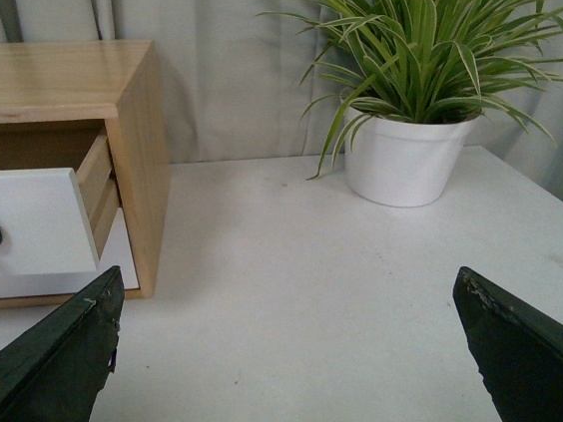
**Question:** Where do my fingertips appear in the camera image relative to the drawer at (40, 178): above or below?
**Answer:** Below.

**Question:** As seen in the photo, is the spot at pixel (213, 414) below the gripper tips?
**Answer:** Yes.

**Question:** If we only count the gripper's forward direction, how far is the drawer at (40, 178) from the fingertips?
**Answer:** 128 mm.

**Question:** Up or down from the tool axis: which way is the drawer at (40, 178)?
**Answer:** Down.

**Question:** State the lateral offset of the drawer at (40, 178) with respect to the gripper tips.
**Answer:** 130 mm left.

